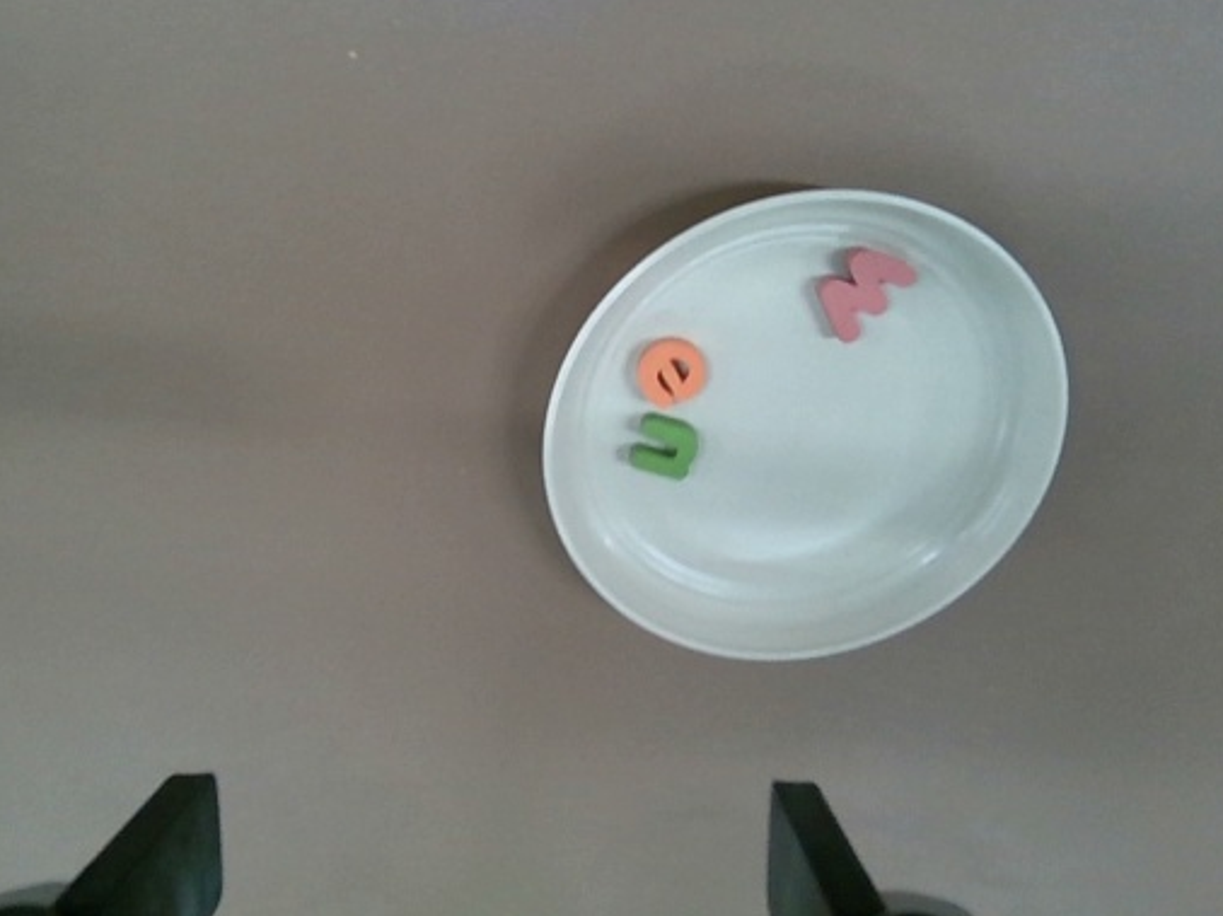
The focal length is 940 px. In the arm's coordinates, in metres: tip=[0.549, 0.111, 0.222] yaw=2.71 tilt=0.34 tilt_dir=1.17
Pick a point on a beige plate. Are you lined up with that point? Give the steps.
Beige plate: pixel (883, 494)
Where the gripper would land: (523, 363)
Gap right in the image ≈ 0.148 m
Gap up in the image ≈ -0.058 m
Image right, in the arm's axes = (cos(yaw), sin(yaw)) = (cos(2.71), sin(2.71)) = (-0.908, 0.418)
Image up, in the arm's axes = (-sin(yaw), cos(yaw)) = (-0.418, -0.908)
Move = gap right × image right + gap up × image up = 0.148 × (-0.908, 0.418) + (-0.058) × (-0.418, -0.908) = (-0.110, 0.115) m
Target = tip + move = (0.549, 0.111) + (-0.110, 0.115) = (0.439, 0.226) m
Distance to move = √((-0.110)² + 0.115²) = 0.159 m
Lined up (within 0.02 m)? 0.159 ≥ 0.02, so no
